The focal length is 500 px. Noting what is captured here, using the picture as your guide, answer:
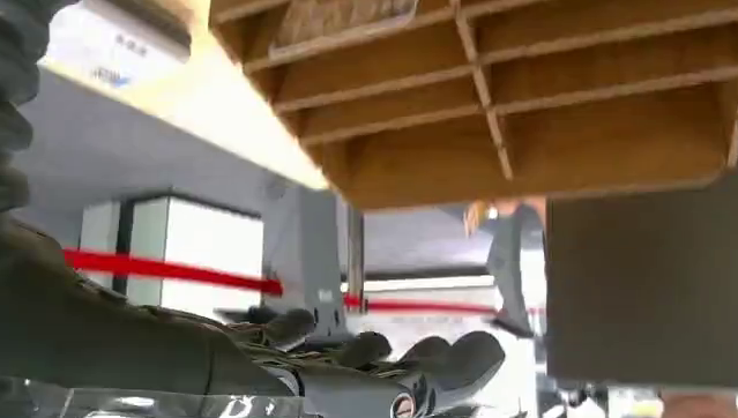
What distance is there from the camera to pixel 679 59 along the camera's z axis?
0.197 m

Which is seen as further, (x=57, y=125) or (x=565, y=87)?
(x=57, y=125)

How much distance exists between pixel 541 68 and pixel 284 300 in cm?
138.8

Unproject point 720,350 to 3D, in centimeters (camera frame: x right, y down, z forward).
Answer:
(18.3, 7.4, 25.7)

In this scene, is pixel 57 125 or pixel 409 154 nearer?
pixel 409 154

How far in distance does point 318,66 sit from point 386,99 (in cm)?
3.7

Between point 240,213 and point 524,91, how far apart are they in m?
3.902

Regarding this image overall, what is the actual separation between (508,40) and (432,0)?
35 millimetres

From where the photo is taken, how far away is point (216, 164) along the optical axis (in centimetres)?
294.8

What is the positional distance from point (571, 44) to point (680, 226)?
16.9 centimetres

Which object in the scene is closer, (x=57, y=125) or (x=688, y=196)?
(x=688, y=196)

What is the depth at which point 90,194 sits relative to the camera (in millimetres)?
3528

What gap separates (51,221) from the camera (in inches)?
158.93

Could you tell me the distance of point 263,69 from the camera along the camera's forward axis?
24.0cm

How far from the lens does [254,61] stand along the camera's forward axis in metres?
0.226

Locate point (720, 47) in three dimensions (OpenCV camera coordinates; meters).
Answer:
(0.136, -0.063, 0.192)

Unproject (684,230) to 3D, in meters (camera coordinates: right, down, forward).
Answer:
(0.188, 0.013, 0.295)

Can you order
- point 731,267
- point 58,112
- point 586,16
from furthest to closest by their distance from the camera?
point 58,112 > point 731,267 > point 586,16

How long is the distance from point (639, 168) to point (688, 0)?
0.084 m

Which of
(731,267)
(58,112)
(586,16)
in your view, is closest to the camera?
(586,16)

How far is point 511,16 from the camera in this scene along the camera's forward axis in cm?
20.4

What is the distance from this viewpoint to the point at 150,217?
11.520 feet

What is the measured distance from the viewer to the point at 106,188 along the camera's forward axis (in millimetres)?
3410
